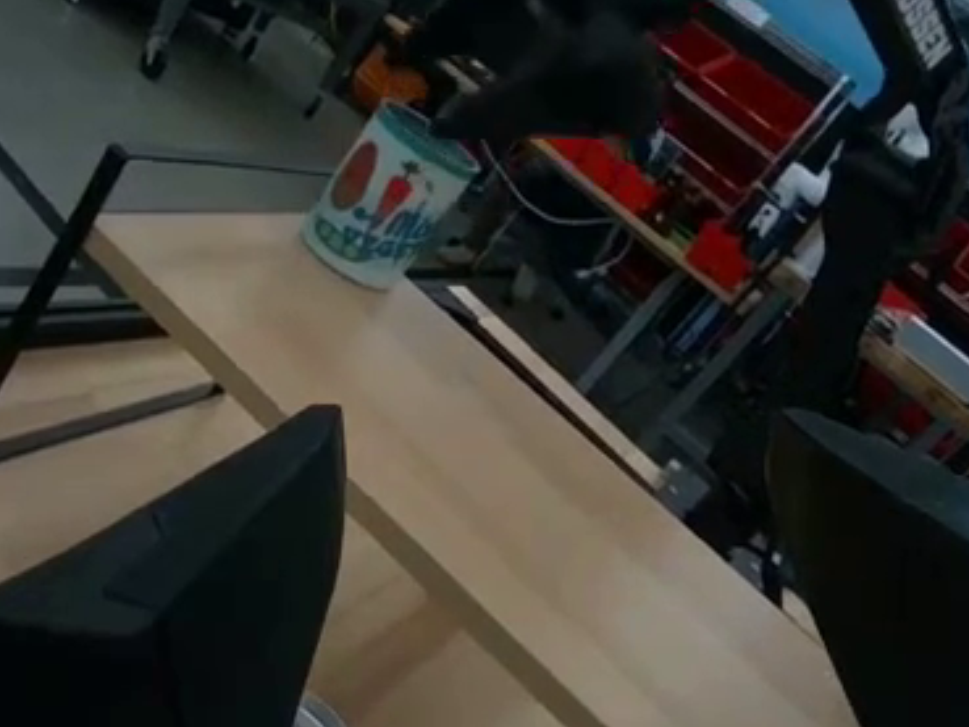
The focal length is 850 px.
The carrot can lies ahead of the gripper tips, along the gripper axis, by 34.1 centimetres.
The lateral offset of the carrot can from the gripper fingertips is 5.9 centimetres left.
